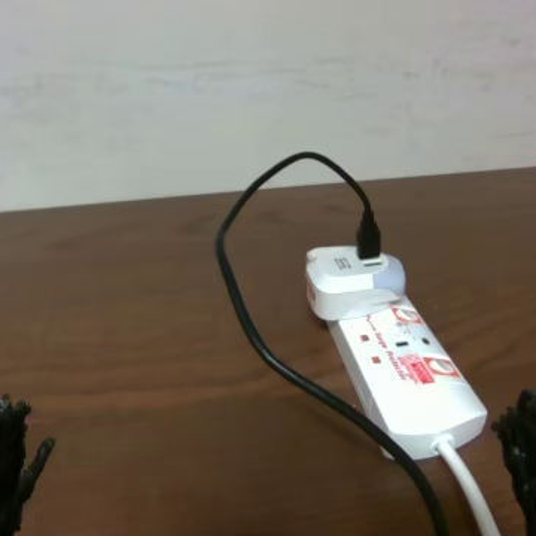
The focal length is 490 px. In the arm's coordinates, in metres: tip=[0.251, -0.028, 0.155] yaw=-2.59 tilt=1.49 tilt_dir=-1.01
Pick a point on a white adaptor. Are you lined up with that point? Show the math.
White adaptor: pixel (419, 401)
Spot straight below the gripper: below the picture
Offset right in the picture ≈ 0.087 m
Offset up in the picture ≈ 0.141 m
Picture right, in the arm's axes = (cos(yaw), sin(yaw)) = (cos(-2.59), sin(-2.59)) = (-0.852, -0.524)
Picture up, in the arm's axes = (-sin(yaw), cos(yaw)) = (0.524, -0.852)
Move = offset right * picture right + offset up * picture up = 0.087 * (-0.852, -0.524) + 0.141 * (0.524, -0.852) = (0.000, -0.166) m
Target = tip + move = (0.251, -0.028) + (0.000, -0.166) = (0.251, -0.194) m
Distance to move = sqrt(0.000^2 + (-0.166)^2) = 0.166 m
Lined up (within 0.02 m)? 0.166 >= 0.02, so no
